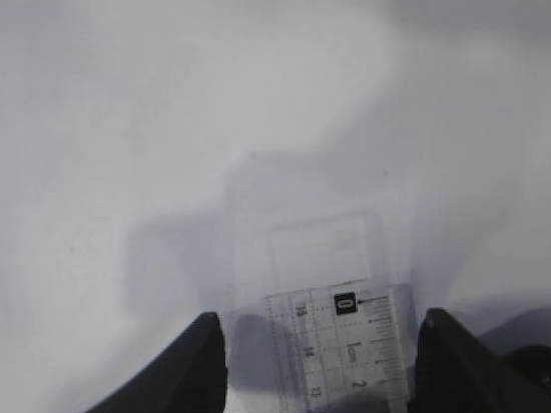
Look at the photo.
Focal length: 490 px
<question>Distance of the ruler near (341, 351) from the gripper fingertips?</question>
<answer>1.4 centimeters</answer>
